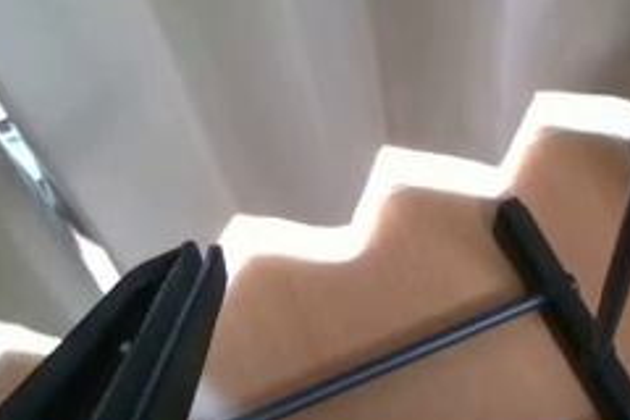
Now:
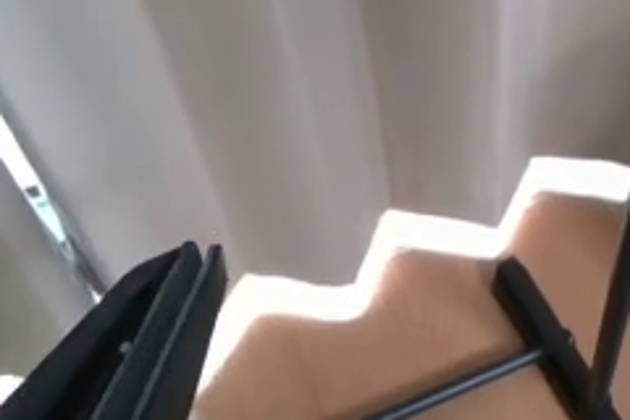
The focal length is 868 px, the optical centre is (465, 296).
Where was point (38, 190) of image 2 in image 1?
[7, 125]
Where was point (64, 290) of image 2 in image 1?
[43, 231]
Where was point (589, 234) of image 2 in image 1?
[595, 173]
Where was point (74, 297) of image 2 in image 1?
[55, 239]
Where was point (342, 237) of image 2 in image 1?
[337, 177]
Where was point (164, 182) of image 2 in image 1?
[147, 119]
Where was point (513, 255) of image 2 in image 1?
[515, 195]
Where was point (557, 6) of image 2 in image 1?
out of view
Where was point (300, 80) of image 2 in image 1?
[291, 10]
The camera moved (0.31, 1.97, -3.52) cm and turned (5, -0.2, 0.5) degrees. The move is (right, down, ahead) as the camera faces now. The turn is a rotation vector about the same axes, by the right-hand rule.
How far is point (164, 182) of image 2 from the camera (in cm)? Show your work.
In image 1: (147, 119)
Lens distortion: small
With the camera's turn undone = (147, 119) rotated by (-5, 0.2, -0.5) degrees = (154, 200)
Shift in y = 200 - 182 = 18 px
Pixels from centre = 200 - 296 = -96 px
Depth = (focal length · move down - pixels from centre · move ahead) / shift = (868 · 1.97 - (-96) · (-3.52)) / 18 = (1709.96 - 337.92) / 18 = 1372.04 / 18 = 76.2 cm
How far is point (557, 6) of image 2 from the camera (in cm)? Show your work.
In image 1: out of view, so can't triangulate
Depth by eye ≈ 89.4 cm
